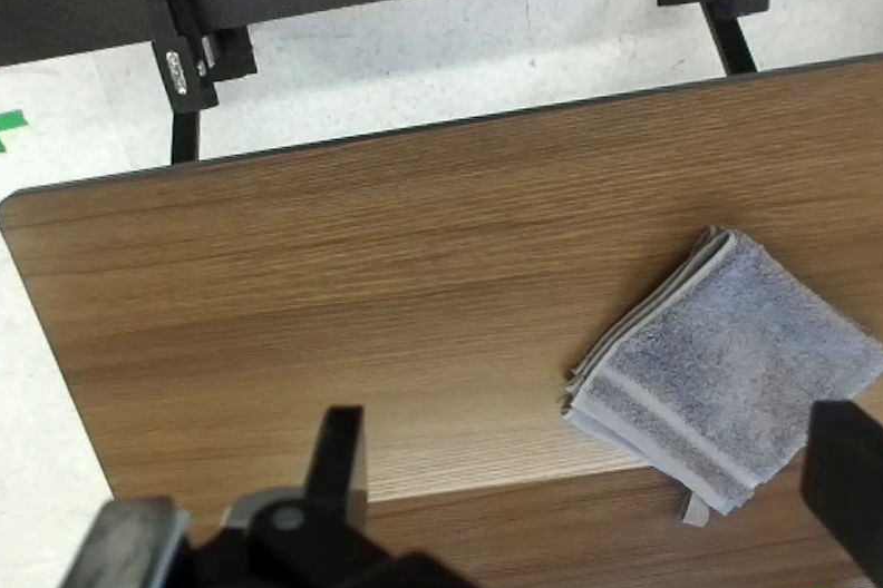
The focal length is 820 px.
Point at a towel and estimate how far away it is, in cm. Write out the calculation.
Location: (731, 364)
Endpoints: (639, 459), (808, 289)
Apparent size = sqrt((808 - 639)**2 + (459 - 289)**2) = 240 px
Real size ~ 17.2 cm
Distance = focal length * real size / apparent size = 820 * 17.2 / 240 = 58.8 cm
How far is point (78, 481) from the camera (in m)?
1.54
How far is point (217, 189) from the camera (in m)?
0.53
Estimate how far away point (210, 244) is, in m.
0.55
